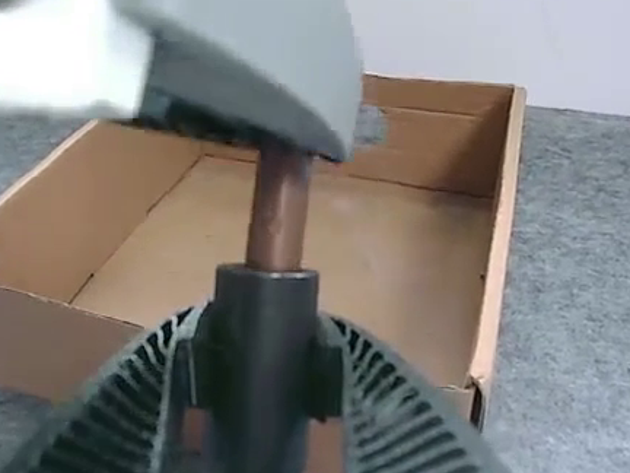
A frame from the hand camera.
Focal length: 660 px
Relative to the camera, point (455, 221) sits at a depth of 0.330 meters.
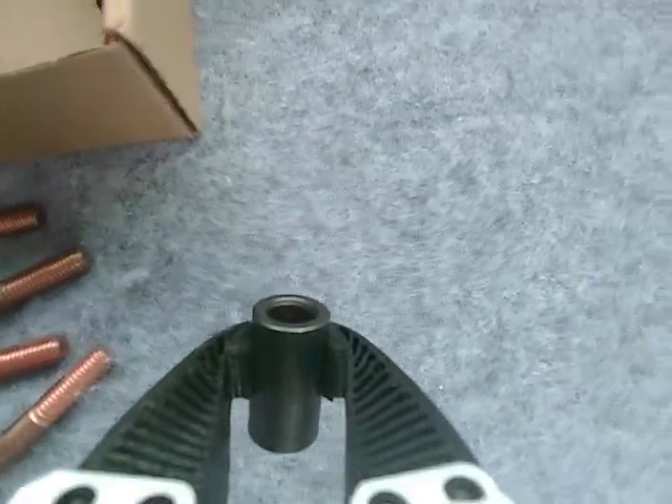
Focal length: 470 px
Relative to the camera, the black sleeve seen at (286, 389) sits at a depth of 0.112 meters.
